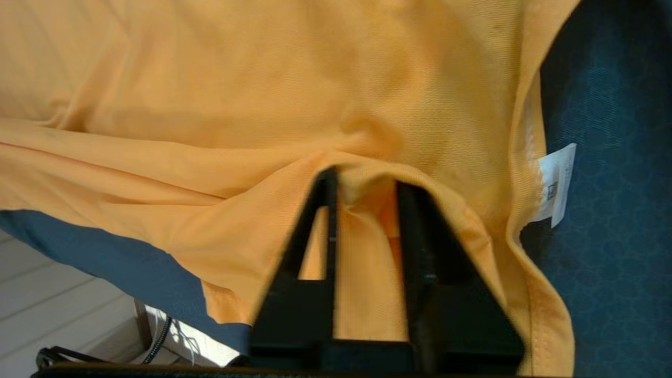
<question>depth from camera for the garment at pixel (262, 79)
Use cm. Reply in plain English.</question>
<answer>15.1 centimeters, roughly.</answer>
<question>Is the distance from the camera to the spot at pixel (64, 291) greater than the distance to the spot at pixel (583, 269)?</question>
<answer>Yes</answer>
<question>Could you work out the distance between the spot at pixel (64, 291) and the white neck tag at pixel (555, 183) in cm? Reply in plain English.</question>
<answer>About 157.0 centimeters.</answer>
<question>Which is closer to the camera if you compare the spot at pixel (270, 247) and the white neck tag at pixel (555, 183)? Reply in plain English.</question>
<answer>Pretty sure it's the white neck tag at pixel (555, 183).</answer>
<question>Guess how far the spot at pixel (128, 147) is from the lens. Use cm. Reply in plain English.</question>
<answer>Maybe 19.7 centimeters.</answer>
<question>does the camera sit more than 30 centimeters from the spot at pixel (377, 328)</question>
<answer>No</answer>
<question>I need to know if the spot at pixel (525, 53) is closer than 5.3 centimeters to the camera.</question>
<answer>No</answer>
